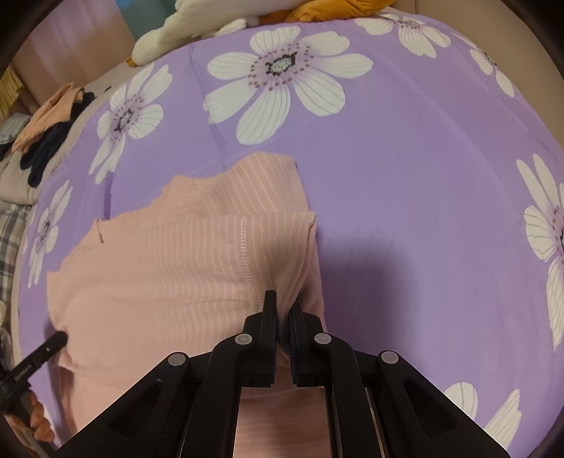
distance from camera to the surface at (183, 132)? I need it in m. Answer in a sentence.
From the lens, the surface at (183, 132) is about 0.231 metres away.
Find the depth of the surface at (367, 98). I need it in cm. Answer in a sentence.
The distance from the camera to the surface at (367, 98) is 17.6 centimetres.
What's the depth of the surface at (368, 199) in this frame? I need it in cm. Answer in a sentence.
Seen from the camera, the surface at (368, 199) lies at a depth of 14.5 centimetres.
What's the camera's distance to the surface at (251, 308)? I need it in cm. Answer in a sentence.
The depth of the surface at (251, 308) is 13.1 centimetres.
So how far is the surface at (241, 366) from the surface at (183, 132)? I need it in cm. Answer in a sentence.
The distance from the surface at (241, 366) to the surface at (183, 132) is 26.9 centimetres.
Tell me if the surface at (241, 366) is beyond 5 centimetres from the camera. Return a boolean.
True
